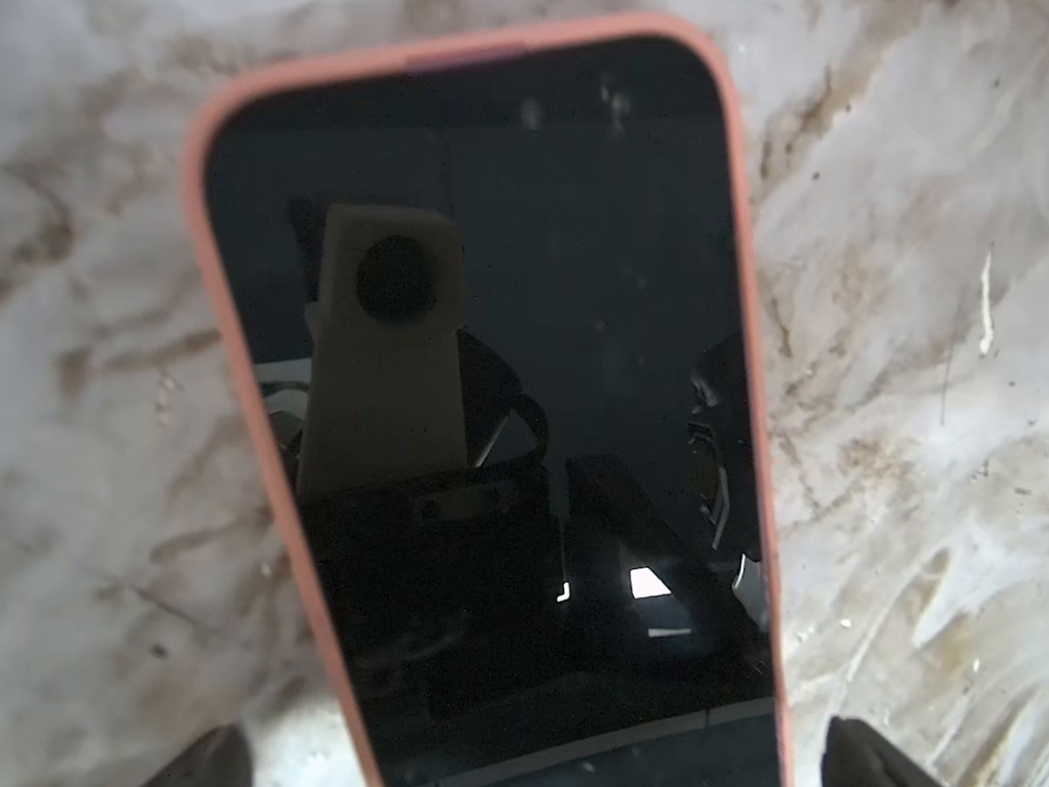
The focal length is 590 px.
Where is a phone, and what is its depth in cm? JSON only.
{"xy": [469, 217], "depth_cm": 8.5}
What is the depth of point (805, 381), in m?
0.11
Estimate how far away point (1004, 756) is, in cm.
14.3
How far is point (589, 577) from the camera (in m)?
0.10
